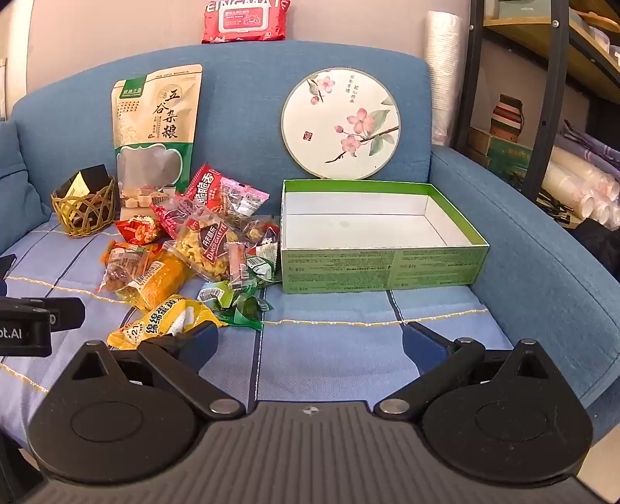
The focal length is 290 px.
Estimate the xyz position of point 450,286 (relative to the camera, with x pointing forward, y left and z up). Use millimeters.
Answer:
(370, -191, -45)

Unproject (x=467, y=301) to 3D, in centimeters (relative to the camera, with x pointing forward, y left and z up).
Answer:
(34.4, -20.6, -6.2)

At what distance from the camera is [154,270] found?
30.5 centimetres

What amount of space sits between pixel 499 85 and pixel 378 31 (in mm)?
323

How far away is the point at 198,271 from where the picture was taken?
33.1cm

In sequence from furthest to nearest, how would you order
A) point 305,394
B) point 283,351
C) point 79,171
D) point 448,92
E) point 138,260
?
point 448,92, point 79,171, point 138,260, point 283,351, point 305,394

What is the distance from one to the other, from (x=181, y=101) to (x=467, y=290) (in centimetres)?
54.6

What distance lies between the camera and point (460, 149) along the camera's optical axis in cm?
58.3

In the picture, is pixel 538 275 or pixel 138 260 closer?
pixel 538 275

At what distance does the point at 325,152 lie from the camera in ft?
1.567

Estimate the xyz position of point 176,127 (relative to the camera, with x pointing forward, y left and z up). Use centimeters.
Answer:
(41.9, 23.3, 21.6)

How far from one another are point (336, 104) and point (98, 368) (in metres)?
0.482

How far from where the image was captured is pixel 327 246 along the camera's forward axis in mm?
437

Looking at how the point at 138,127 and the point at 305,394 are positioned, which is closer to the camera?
the point at 305,394

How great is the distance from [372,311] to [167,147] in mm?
414

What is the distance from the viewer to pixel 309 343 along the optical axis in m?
0.289

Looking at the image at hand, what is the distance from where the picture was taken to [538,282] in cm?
24.4

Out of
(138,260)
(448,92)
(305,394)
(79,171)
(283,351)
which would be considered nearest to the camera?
(305,394)

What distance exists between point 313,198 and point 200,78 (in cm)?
29.9

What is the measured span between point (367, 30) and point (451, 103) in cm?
23.5

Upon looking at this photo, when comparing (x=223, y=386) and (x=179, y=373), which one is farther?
(x=223, y=386)

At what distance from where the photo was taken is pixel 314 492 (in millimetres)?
34

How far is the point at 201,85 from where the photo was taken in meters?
0.442
